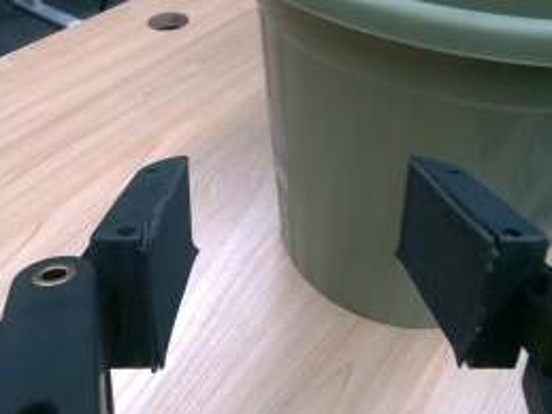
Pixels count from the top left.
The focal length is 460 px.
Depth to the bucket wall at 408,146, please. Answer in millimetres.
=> About 170 millimetres.
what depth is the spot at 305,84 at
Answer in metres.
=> Approximately 0.181 metres.
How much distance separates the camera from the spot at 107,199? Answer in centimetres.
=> Roughly 34.7 centimetres from the viewpoint.
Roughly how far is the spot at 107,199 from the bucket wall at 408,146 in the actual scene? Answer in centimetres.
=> 25.0 centimetres or so.
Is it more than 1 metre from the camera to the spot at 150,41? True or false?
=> false
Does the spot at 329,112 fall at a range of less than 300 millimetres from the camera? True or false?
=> true
